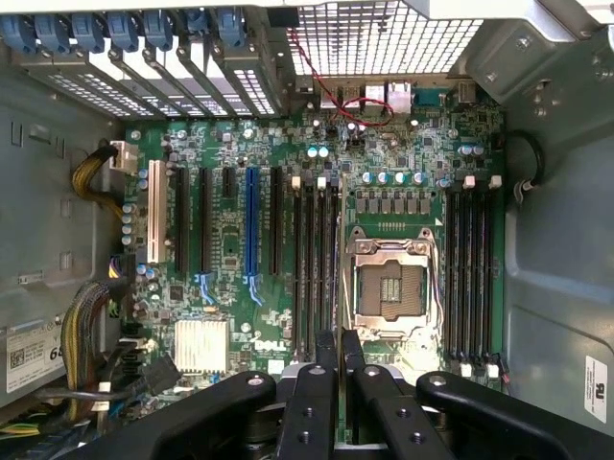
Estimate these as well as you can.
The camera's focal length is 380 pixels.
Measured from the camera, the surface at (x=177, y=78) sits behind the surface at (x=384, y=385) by 139mm.
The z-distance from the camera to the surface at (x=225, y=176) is 313mm.
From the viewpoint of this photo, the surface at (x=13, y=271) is 226mm away.
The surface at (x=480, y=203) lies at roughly 303mm from the camera.
